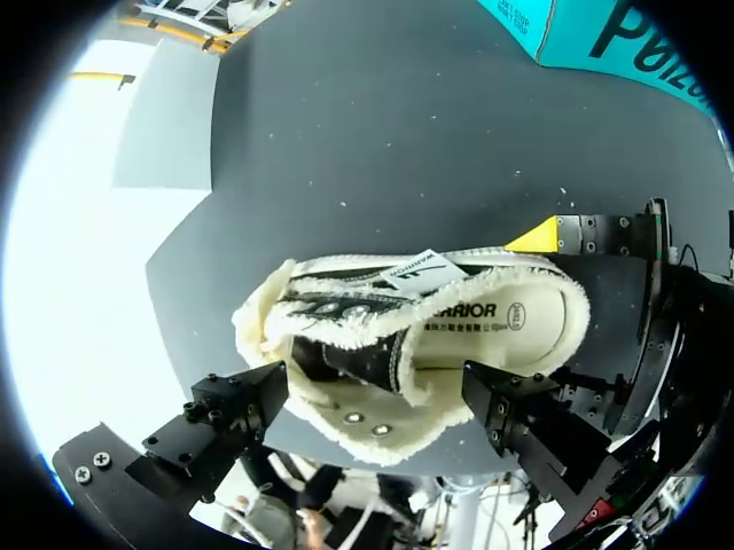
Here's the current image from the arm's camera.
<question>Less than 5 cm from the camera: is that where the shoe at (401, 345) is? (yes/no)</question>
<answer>no</answer>
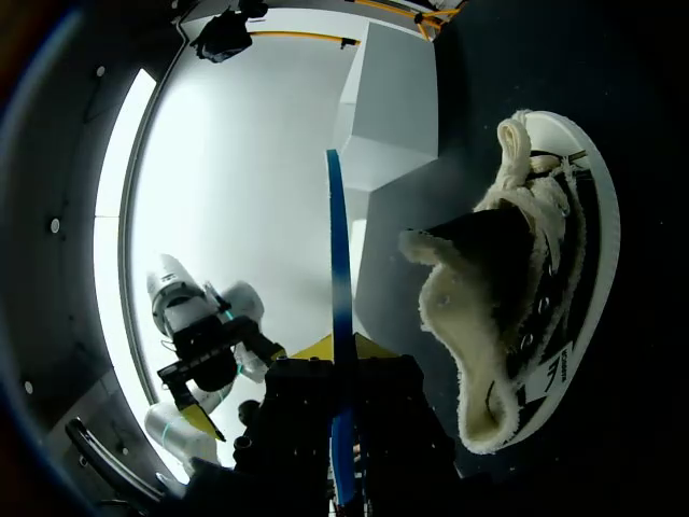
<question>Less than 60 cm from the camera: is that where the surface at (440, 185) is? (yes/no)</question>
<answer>yes</answer>
